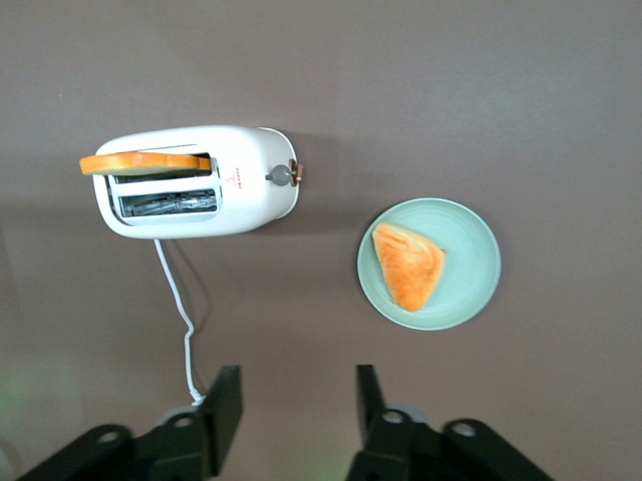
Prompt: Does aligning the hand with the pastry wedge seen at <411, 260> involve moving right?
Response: yep

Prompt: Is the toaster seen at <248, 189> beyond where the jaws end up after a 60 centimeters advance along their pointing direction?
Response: nope

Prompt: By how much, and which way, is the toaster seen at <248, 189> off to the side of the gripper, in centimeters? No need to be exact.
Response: Taken left-right from the claw, the toaster seen at <248, 189> is located 8 centimeters to the left.

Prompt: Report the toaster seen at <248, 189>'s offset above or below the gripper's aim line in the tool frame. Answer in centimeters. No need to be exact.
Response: For the arm to point straight at the toaster seen at <248, 189>, its up/down shift in the gripper's own frame is 7 centimeters up.

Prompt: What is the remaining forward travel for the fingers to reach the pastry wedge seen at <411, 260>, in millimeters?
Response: The gripper's remaining advance to be level with the pastry wedge seen at <411, 260> is 377 millimeters.

